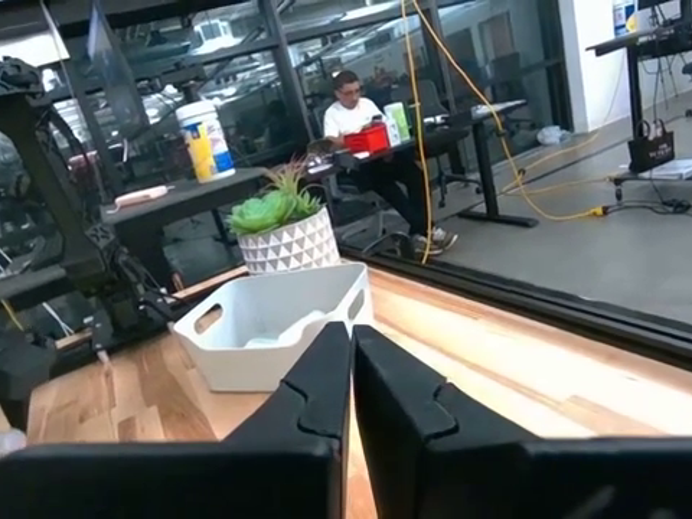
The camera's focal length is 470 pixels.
Prompt: Depth to the point at x=124, y=26, please. Give it in feet. Number only.
Response: 9.9

Prompt: Farther one, the point at x=456, y=379 or the point at x=400, y=33?
Response: point at x=400, y=33

Prompt: Of the point at x=565, y=335 and the point at x=597, y=283, which has the smaller depth?
Response: point at x=565, y=335

Prompt: Give me the range from the camera to the point at x=209, y=58. Give it in feet. Number only.
Response: 10.8

Prompt: Distance, the point at x=209, y=58 to the point at x=400, y=33? Give it in feet. Number only.
Response: 5.0

Prompt: Need depth of the point at x=480, y=253 from the camera. Give it in feet. Number only.
Response: 10.8

Prompt: Please determine how far apart the point at x=456, y=379 and the point at x=597, y=283 are. Give it in feet. Number only.
Response: 7.9

